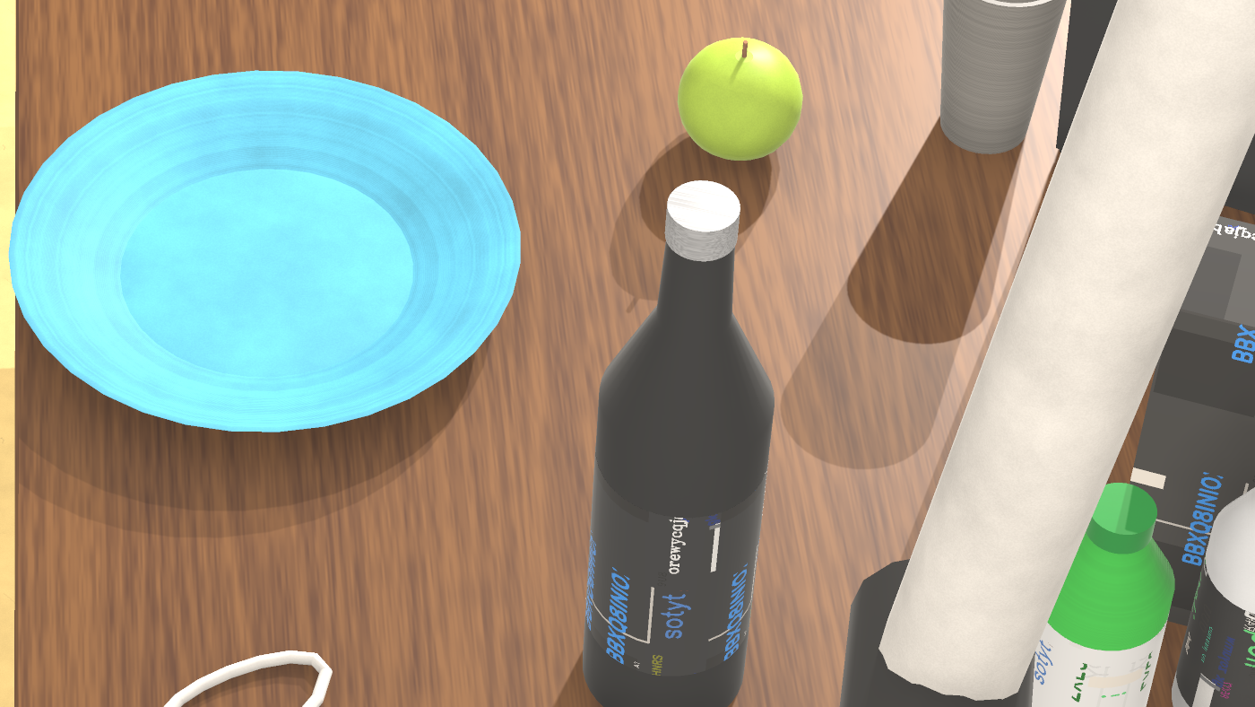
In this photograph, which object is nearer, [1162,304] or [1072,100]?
[1162,304]

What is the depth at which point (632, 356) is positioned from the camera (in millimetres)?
1550

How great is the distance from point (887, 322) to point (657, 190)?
5.85 inches

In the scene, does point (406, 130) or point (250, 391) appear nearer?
point (250, 391)

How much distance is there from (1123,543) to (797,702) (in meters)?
0.20

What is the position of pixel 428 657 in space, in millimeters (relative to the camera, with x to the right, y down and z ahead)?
(-93, 142, 1707)

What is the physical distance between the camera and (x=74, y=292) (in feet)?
6.04

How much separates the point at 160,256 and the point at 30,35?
0.623 feet

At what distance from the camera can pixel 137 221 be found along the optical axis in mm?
1889

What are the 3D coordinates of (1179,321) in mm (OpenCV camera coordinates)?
(242, -14, 1604)

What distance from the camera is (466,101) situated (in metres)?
1.97

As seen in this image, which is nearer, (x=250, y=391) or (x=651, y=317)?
(x=651, y=317)

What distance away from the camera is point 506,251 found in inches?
73.28

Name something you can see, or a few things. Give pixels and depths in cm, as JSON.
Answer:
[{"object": "bottle", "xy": [1108, 610], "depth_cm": 159.9}]

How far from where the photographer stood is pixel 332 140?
192.8cm

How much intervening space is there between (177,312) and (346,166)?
0.13 metres

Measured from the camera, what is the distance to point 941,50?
6.615 ft

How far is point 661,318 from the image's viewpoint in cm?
153.0
